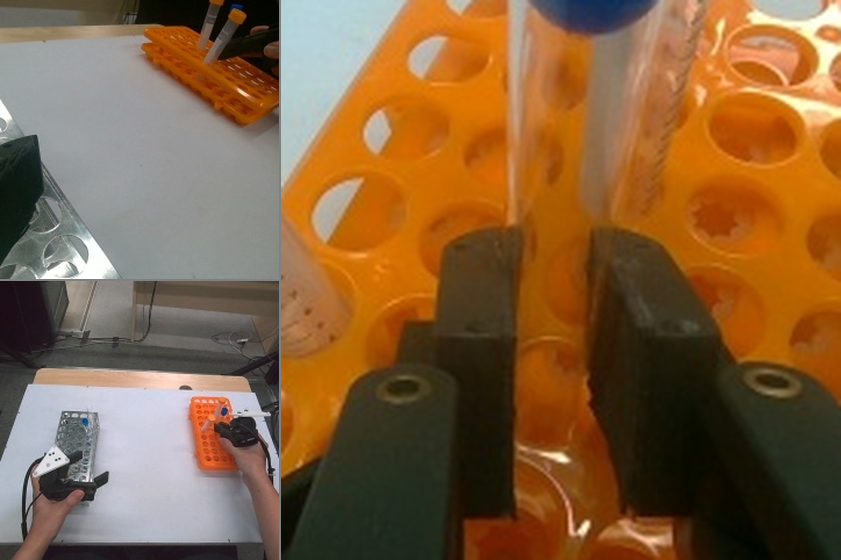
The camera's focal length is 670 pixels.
Between the surface at column 508, row 356 and the surface at column 365, row 194, which is further from where the shot was taken?
=> The surface at column 365, row 194.
Tell me the distance between the camera and the surface at column 704, row 325. (in m)
=> Approx. 0.076 m.
So how far away from us is the surface at column 481, row 552 in this picture (m)?
=> Approx. 0.089 m.
camera to the surface at column 429, row 369 distance pls
(in m)
=> Approx. 0.073 m.
The surface at column 716, row 475 — depth (m)?
=> Approx. 0.074 m.
